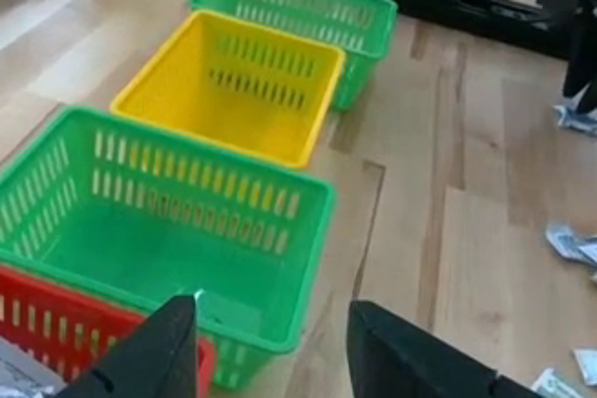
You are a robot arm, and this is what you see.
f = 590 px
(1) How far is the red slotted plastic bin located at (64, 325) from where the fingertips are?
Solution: The red slotted plastic bin located at (64, 325) is 152 mm away.
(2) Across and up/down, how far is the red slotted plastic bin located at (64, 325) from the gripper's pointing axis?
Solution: The sideways and vertical offset from the gripper's axis to the red slotted plastic bin located at (64, 325) is 76 mm left and 66 mm down.
